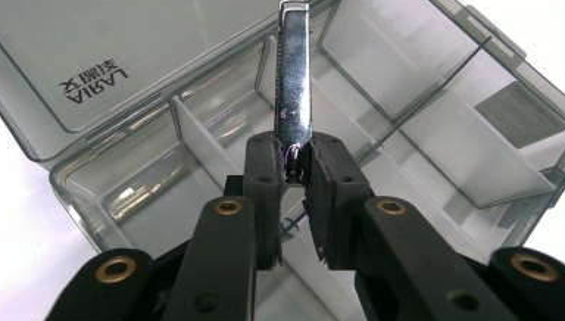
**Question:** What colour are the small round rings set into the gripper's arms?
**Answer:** Brass or gold

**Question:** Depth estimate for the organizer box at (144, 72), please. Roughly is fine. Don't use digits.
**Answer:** one hundred forty-nine millimetres

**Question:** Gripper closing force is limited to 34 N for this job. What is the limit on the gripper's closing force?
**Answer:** The closing force is limited to 34 N.

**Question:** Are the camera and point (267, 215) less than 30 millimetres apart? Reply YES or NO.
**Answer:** NO

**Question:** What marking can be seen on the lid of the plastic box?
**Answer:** The lid has dark printed lettering on it.

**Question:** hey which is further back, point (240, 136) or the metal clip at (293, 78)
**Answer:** point (240, 136)

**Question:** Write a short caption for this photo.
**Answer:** A gripper holds a shiny metal tool over an open, clear plastic box with compartments.

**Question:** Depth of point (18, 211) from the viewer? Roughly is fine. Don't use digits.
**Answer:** one hundred twenty-eight millimetres

